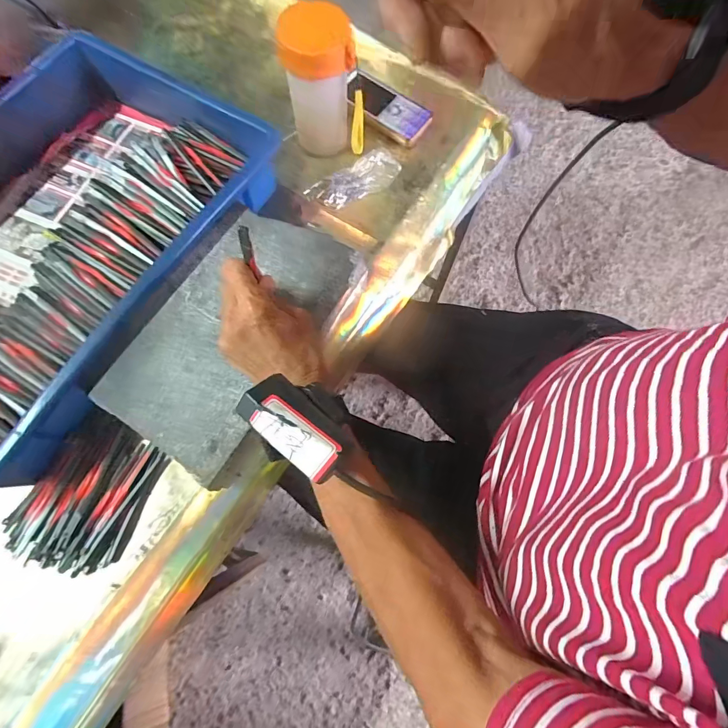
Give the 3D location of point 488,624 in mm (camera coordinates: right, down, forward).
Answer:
(71, 149, 233)

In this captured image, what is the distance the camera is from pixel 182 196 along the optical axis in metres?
0.41

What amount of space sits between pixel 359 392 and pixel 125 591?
2.152ft

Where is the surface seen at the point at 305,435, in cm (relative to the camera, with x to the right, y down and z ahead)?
(-3.4, 4.2, 23.8)

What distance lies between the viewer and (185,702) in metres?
0.75

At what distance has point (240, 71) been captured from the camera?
0.54 metres

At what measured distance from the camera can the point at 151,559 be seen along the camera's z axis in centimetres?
35.6

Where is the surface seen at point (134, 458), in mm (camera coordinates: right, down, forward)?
(-212, 87, 374)

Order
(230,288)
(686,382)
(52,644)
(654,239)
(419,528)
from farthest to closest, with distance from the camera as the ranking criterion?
(654,239) > (52,644) > (230,288) > (419,528) > (686,382)

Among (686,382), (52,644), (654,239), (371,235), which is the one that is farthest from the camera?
(654,239)

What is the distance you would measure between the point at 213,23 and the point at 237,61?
0.08 metres

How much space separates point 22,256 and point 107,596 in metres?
0.36

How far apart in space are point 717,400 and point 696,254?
121.3 centimetres

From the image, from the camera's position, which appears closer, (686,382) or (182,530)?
(686,382)

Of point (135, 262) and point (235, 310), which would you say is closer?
point (235, 310)

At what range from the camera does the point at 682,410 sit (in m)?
0.21

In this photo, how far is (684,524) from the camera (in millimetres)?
179

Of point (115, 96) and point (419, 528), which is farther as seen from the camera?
point (115, 96)

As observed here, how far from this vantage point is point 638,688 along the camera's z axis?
0.16 meters

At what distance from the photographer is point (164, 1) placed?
565 mm

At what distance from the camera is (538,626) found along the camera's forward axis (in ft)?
0.74

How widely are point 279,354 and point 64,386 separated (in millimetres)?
196

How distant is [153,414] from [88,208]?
222mm
